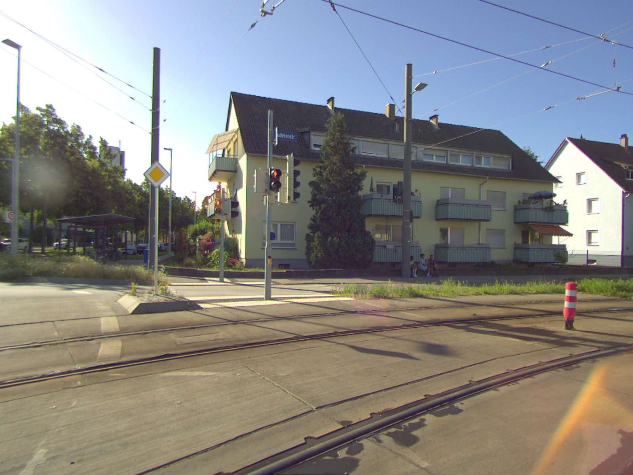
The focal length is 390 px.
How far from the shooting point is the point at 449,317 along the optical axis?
25.3ft

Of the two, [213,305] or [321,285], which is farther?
[321,285]

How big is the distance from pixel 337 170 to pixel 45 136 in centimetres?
2974

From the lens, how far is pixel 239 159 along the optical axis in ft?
78.7

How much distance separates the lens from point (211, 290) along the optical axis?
421 inches

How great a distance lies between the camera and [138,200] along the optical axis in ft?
249

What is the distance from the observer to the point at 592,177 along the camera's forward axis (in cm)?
3656

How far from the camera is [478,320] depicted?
7.47 m

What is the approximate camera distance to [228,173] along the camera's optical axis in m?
27.5

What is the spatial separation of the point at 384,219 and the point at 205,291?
17839 millimetres

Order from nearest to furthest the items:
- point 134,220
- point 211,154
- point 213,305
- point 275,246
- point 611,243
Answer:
point 213,305 < point 275,246 < point 211,154 < point 611,243 < point 134,220

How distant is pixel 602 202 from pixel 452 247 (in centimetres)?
1894

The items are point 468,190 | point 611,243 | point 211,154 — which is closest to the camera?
point 211,154

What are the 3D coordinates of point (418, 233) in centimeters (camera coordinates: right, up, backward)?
(701, 25, -2726)

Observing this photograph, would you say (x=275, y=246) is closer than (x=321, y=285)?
No

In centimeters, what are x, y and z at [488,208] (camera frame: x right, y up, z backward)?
(1283, 207, -2965)

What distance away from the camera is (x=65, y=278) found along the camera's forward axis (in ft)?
42.2

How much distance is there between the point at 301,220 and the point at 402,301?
1504 centimetres

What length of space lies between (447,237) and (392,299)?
66.3ft

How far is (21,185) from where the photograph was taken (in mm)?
32332

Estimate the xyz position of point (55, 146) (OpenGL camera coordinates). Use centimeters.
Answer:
(-2308, 770, -3350)

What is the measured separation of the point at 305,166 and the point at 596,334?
63.0ft

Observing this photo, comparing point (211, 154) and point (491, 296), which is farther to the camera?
point (211, 154)
